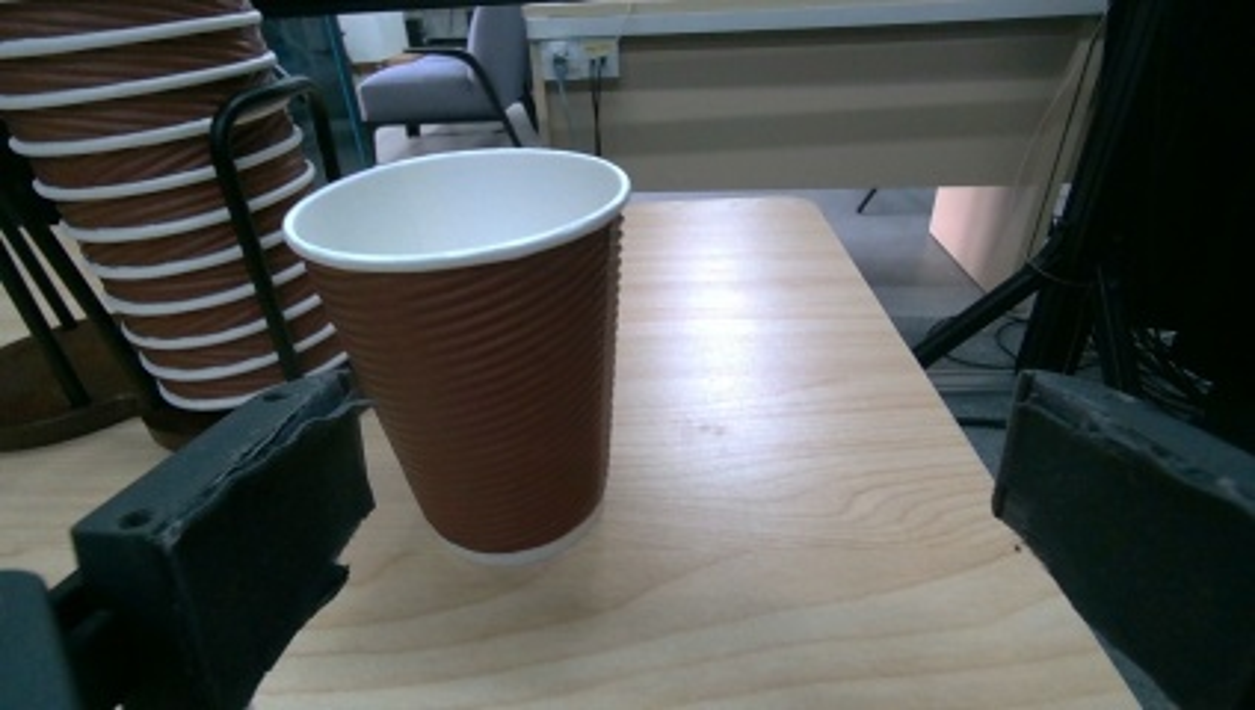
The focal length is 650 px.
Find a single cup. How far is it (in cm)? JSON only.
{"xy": [472, 356], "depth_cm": 14.8}
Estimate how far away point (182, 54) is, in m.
0.199
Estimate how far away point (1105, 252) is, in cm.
116.8
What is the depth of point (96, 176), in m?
0.202
